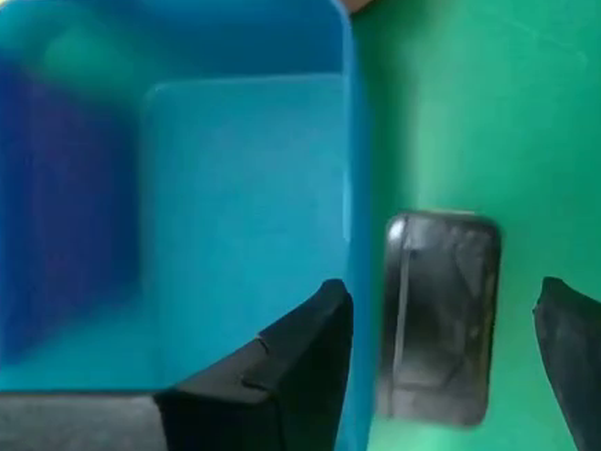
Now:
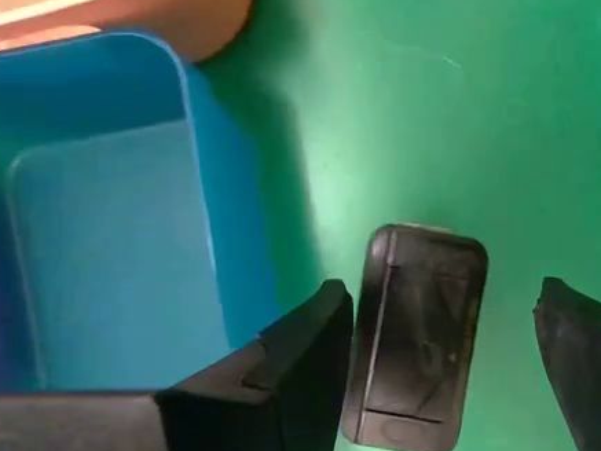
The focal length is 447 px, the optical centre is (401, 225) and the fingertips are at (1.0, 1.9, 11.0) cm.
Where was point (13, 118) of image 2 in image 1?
[164, 50]
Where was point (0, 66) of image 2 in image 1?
[167, 0]
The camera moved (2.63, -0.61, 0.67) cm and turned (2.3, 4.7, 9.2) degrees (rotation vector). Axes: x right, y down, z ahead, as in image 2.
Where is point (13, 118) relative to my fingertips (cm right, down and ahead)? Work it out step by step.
Same point in image 1: (164, 50)
Lens distortion: small
With the camera's turn undone = (164, 50) rotated by (-2.3, -4.7, -9.2) degrees = (94, 106)
Disparity in x = 94 - 13 = 81 px
Pixels from centre = 94 - 401 = -307 px
Depth = (focal length · move right - pixels from centre · move ahead) / disparity = (447 · 2.63 - (-307) · 0.67) / 81 = (1175.61 - (-205.69)) / 81 = 1381.3 / 81 = 17.1 cm
Right of the camera ≈ -15.1 cm
Down from the camera ≈ -4.2 cm
Offset = (right, down, depth) - fingertips = (-15.1, -4.2, 17.1) - (1.0, 1.9, 11.0) = (-16.1, -6.1, 6.1) cm
Between the fingers? no
